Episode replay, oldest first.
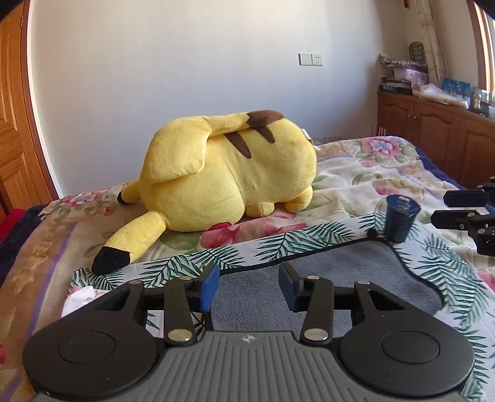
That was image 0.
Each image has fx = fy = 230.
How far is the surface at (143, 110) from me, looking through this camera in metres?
About 1.195 m
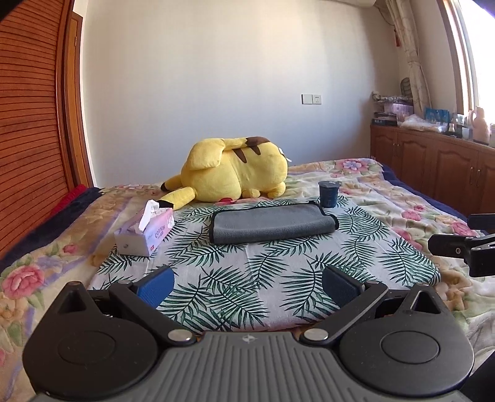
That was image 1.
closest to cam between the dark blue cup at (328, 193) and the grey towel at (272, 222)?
The grey towel
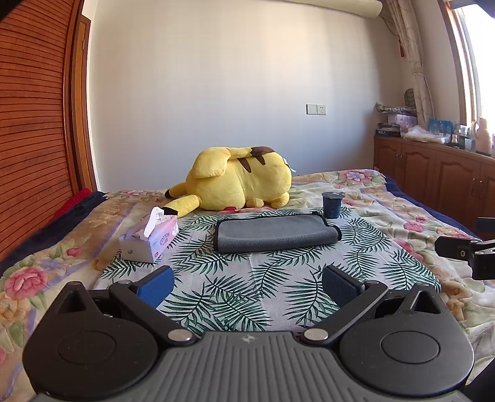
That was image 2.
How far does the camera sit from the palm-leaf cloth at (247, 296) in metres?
About 0.356 m
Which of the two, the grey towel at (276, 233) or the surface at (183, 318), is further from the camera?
The grey towel at (276, 233)
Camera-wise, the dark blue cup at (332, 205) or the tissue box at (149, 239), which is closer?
The tissue box
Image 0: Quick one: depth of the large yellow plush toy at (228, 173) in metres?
About 0.437 m
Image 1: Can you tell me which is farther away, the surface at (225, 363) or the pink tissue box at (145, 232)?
The pink tissue box at (145, 232)
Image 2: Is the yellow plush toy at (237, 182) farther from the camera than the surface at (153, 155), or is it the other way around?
The surface at (153, 155)
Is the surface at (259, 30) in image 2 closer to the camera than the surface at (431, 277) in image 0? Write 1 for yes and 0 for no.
0
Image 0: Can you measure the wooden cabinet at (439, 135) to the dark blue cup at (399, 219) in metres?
About 1.191 m
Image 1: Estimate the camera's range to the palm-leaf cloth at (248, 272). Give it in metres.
About 0.394 m
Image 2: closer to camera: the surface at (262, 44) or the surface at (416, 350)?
The surface at (416, 350)
